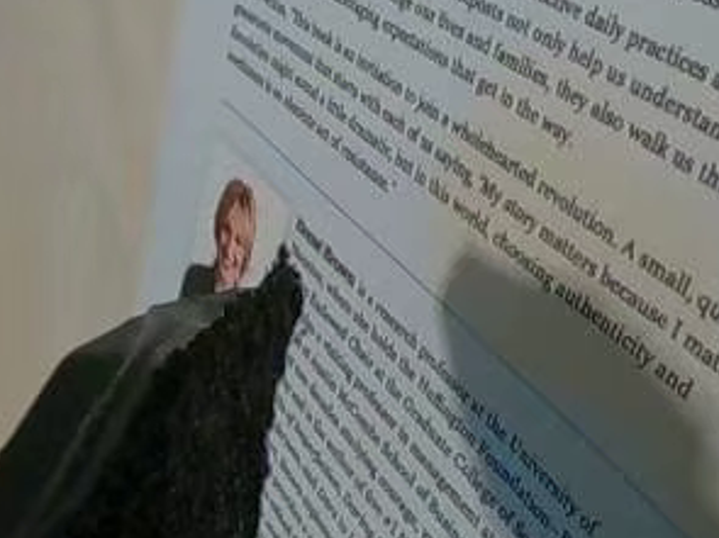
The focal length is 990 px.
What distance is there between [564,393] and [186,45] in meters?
0.13

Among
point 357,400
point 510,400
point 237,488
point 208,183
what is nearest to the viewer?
point 237,488

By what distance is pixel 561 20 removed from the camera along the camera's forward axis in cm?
11.0

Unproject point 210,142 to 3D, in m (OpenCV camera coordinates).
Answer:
(-0.029, -0.025, 0.202)

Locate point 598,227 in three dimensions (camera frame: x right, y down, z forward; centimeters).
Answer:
(2.6, -0.4, 10.5)

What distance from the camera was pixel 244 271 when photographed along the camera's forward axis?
0.19 m

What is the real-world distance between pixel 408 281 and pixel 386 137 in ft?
0.07

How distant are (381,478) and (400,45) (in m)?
0.07

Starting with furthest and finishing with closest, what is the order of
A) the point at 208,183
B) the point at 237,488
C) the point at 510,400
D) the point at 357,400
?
the point at 208,183
the point at 357,400
the point at 510,400
the point at 237,488

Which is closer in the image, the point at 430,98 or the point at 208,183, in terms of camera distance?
the point at 430,98

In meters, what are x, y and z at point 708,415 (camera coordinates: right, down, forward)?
(0.033, 0.014, 0.092)

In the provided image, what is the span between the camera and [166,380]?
0.08 metres

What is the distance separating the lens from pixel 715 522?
0.09m

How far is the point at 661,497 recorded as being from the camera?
9.8 centimetres

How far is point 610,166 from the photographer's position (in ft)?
0.34

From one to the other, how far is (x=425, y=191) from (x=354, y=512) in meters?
0.06

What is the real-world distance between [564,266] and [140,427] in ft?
0.18

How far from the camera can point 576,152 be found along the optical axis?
10.9cm

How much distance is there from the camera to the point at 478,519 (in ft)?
0.43

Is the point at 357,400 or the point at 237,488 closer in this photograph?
the point at 237,488

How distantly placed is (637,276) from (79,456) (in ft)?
0.19

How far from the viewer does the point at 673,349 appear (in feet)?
0.31

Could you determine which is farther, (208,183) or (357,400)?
(208,183)
